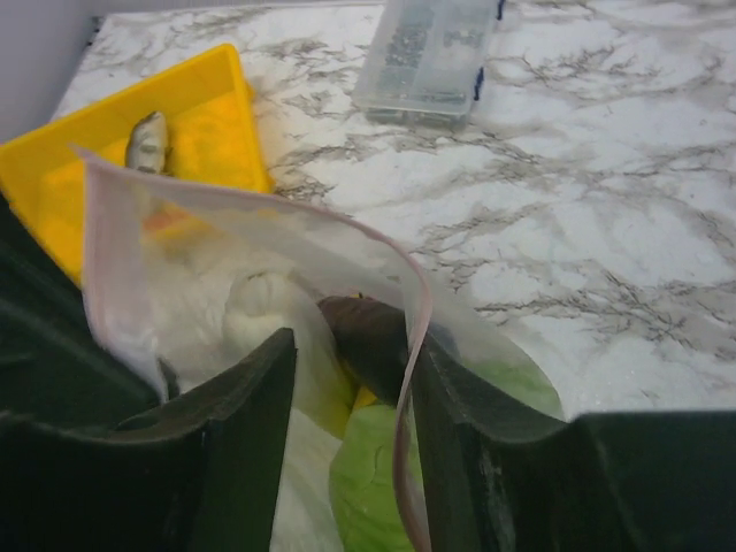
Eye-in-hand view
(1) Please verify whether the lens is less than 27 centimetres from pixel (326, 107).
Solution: No
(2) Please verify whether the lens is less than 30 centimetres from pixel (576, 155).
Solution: No
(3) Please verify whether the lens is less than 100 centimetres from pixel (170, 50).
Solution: Yes
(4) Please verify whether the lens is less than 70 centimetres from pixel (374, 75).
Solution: Yes
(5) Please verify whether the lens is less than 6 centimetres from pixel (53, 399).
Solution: No
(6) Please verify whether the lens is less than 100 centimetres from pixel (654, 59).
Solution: Yes
